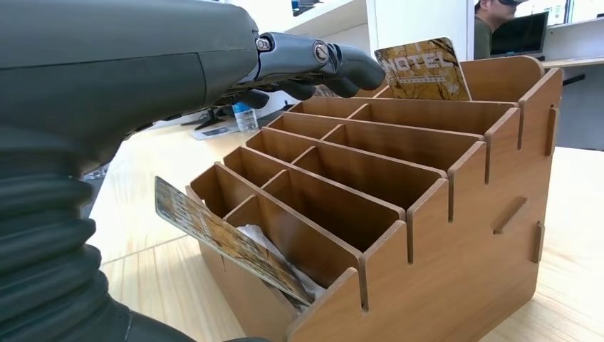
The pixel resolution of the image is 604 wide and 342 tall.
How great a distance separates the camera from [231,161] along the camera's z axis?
287 millimetres

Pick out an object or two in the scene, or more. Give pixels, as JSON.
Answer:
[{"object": "rack", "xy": [455, 235]}]
